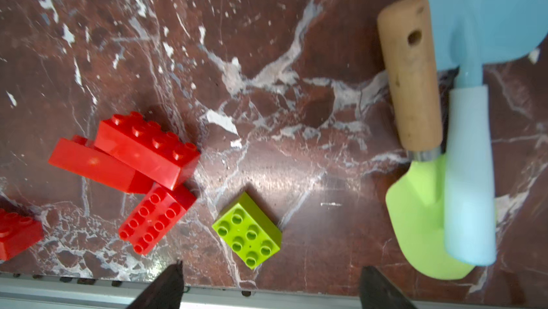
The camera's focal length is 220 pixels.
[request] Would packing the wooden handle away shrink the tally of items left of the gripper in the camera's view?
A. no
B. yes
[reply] A
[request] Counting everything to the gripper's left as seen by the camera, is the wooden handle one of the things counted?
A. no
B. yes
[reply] A
